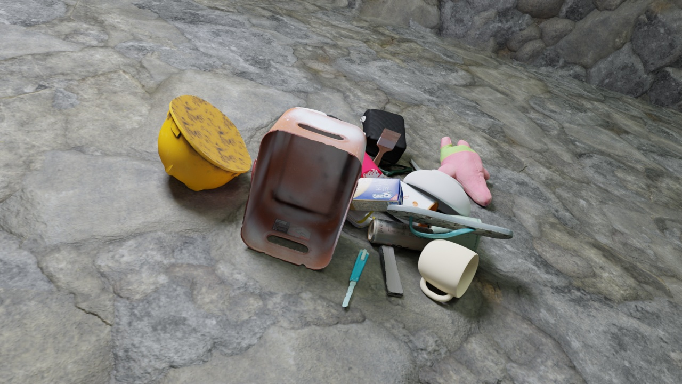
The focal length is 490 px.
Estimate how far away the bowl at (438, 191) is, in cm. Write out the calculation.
Edge pixels: (414, 170), (469, 216)
True span ≈ 17.0 cm
Span in the image = sqrt((469 - 414)^2 + (216 - 170)^2) = 72 px
Distance from the camera = focal length * true span / span in the image = 490 * 17.0 / 72 = 115.7 cm
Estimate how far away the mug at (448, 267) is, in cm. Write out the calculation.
Edge pixels: (444, 239), (444, 302)
True span ≈ 12.5 cm
Span in the image = 302 - 239 = 63 px
Distance from the camera = focal length * true span / span in the image = 490 * 12.5 / 63 = 97.2 cm
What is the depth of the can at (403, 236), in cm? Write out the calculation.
Edge pixels: (367, 229), (431, 240)
True span ≈ 14.1 cm
Span in the image = sqrt((431 - 367)^2 + (240 - 229)^2) = 65 px
Distance from the camera = focal length * true span / span in the image = 490 * 14.1 / 65 = 106.3 cm
